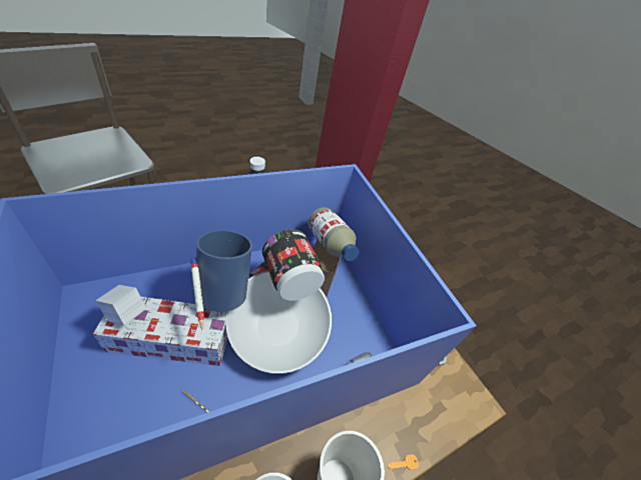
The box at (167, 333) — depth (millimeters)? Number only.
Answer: 551
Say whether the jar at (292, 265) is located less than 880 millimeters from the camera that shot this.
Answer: Yes.
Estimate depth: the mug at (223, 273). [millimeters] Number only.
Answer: 515
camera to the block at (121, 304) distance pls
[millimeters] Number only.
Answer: 518
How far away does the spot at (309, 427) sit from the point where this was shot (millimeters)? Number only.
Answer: 552
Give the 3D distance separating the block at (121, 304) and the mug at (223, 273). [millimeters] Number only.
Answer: 166
